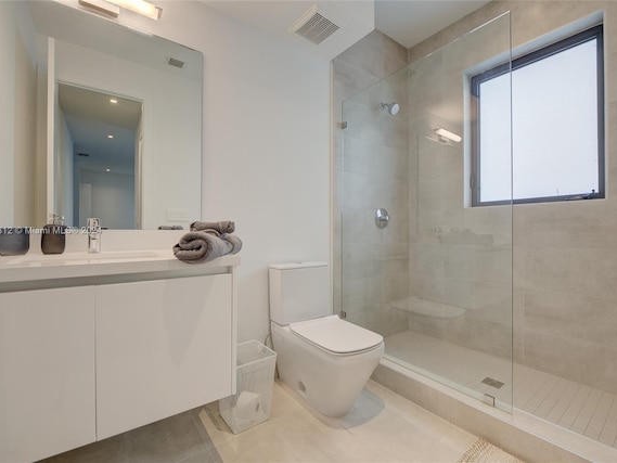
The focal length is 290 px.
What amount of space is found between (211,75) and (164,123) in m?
0.40

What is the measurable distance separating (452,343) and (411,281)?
0.51 m

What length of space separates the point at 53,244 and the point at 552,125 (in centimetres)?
285

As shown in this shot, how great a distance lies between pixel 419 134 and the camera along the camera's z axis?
2.21m

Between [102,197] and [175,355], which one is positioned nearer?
[175,355]

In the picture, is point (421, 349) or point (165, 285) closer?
point (165, 285)

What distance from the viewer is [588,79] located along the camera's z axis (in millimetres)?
1789

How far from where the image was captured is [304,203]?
200 cm

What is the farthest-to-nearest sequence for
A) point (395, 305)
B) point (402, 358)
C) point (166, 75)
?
point (395, 305) > point (402, 358) > point (166, 75)

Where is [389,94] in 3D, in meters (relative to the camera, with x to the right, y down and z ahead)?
(0.61, -1.03, 2.20)

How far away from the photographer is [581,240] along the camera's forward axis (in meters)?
1.75

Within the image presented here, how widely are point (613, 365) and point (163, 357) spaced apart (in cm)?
233

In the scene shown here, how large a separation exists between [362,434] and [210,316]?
0.97m

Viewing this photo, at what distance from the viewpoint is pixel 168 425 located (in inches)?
56.1

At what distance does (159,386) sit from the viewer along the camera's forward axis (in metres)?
0.95

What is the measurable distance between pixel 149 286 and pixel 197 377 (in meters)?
0.37

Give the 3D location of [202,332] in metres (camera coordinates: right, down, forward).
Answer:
(-0.37, 0.35, 1.03)

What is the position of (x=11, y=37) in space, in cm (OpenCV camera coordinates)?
(-118, -77, 116)

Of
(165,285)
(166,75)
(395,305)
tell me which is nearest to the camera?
(165,285)

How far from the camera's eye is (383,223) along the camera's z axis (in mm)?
2292

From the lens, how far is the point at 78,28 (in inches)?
51.6

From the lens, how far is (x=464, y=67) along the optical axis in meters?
1.87

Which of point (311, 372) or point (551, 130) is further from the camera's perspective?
point (551, 130)
